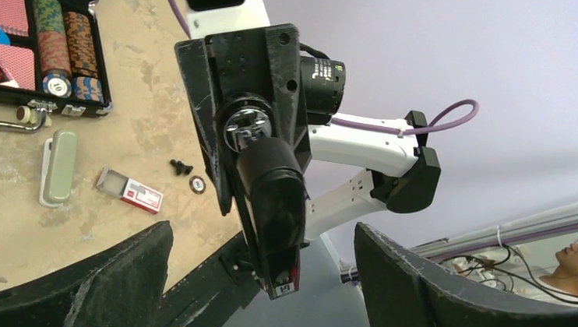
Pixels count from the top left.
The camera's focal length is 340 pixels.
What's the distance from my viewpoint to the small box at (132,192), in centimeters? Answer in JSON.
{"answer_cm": 54.9}
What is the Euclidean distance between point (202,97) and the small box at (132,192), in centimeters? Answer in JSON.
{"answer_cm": 39.0}
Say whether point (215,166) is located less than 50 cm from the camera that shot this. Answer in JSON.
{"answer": true}
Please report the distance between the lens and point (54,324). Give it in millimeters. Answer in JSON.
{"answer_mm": 66}
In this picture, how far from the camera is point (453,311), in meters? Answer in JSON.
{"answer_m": 0.065}
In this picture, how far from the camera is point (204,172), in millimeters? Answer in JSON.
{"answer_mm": 712}
